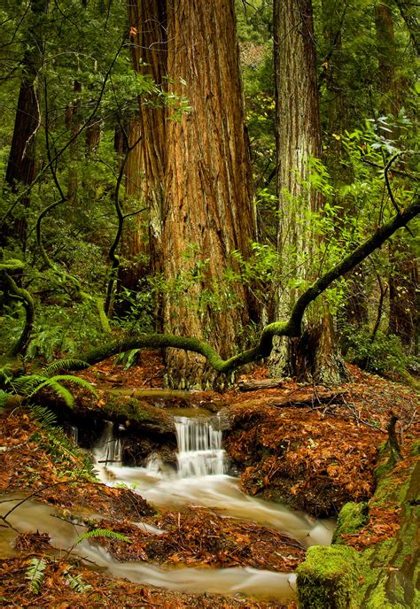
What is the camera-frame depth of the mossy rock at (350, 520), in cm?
322.1
